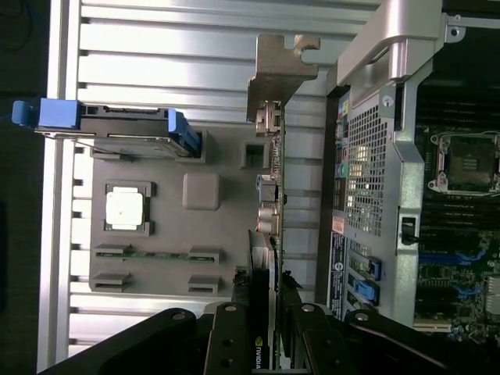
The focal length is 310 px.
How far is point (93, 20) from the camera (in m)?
0.38
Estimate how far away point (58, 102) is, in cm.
21.8
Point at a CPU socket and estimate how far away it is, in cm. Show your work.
Pixel: (467, 158)
Edges: (463, 133), (463, 194)
Size in pixels = 194 - 133 = 61 px
Physical size ~ 7.4 cm
Distance = focal length * physical size / size in pixels = 310 * 7.4 / 61 = 37.6 cm
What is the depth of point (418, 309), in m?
0.37
